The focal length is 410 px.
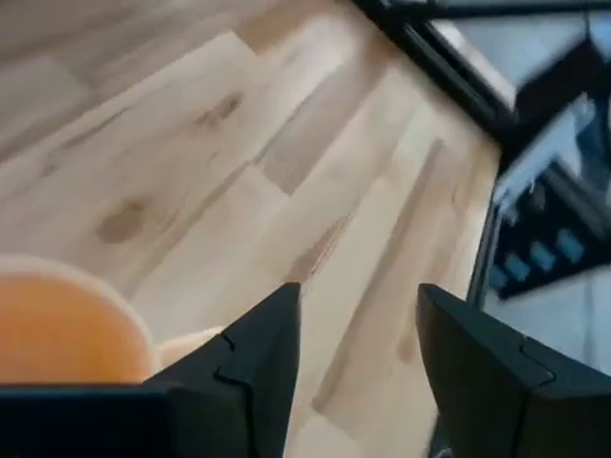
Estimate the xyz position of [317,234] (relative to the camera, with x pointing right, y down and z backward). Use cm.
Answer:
(1.0, 0.5, -32.9)

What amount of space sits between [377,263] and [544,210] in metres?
0.34

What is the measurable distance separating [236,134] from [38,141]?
5.21 inches

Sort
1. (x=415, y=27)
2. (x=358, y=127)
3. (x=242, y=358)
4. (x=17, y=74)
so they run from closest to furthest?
(x=242, y=358) → (x=17, y=74) → (x=358, y=127) → (x=415, y=27)

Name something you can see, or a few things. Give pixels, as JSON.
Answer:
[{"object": "mug", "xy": [22, 323]}]

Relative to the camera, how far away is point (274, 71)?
0.39 meters

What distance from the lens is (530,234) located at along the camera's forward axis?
1.906 feet

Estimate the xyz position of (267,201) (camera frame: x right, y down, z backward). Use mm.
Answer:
(-28, -21, -316)

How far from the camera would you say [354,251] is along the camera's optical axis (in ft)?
1.12

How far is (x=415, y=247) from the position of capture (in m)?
0.39

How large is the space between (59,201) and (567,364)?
0.25 meters

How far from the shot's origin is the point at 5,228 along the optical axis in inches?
8.58

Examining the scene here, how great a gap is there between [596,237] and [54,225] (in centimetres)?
64.0

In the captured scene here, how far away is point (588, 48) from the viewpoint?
1.479 ft

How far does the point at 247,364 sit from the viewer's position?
0.209 ft

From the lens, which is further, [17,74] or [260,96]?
[260,96]

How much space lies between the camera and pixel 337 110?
415 millimetres

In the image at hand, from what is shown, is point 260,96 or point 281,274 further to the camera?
point 260,96
